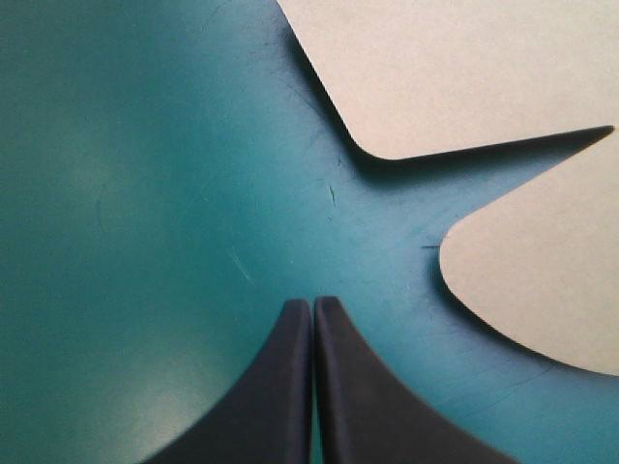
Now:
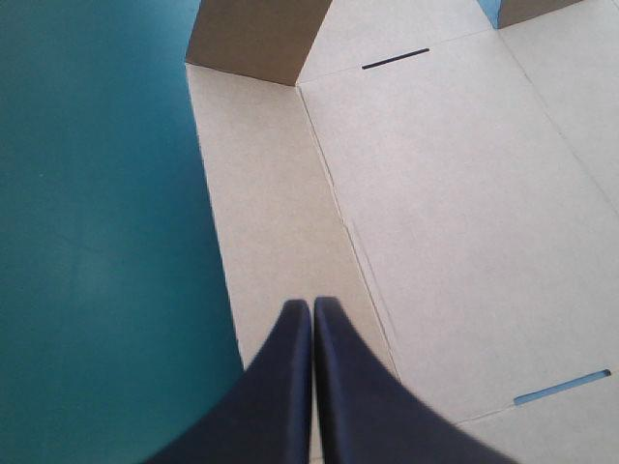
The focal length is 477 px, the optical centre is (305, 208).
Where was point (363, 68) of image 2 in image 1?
out of view
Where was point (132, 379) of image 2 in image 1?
[51, 272]
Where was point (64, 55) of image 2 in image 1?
out of view
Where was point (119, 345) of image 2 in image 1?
[30, 229]
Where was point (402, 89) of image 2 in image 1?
out of view
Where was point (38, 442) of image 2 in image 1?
out of view
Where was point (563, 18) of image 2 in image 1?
out of view
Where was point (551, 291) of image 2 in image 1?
out of view
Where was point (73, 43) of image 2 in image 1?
out of view
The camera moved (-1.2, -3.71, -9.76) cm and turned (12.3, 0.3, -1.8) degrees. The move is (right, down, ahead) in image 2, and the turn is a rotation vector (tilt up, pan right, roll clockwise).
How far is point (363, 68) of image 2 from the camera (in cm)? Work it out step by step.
Same point in image 1: out of view, so can't triangulate
Depth ≈ 42.7 cm
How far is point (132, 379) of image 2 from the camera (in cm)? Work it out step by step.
Same point in image 1: (51, 272)
Lens distortion: small
Corrected for the turn = (51, 272) rotated by (-12.3, -0.3, 1.8) degrees = (31, 373)
Parallax in x = 31 − 132 = -101 px
Pixels from centre = 31 − 305 = -274 px
Depth = (focal length × move right − pixels from centre × move ahead) ÷ parallax = (477 × (-1.2) − (-274) × (-9.76)) ÷ (-101) = (-572.4 − 2674.24) ÷ (-101) = -3246.64 ÷ (-101) = 32.1 cm
